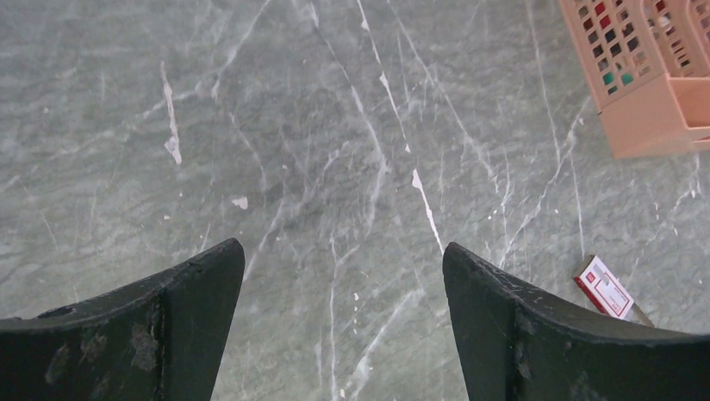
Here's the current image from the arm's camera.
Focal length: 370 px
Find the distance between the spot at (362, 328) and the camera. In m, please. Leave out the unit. 0.338
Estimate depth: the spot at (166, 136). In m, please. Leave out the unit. 0.337
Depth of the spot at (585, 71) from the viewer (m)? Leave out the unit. 0.509
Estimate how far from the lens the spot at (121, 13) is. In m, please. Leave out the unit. 0.357
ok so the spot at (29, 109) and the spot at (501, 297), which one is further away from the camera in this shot spot at (29, 109)
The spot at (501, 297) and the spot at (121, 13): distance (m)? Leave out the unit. 0.425
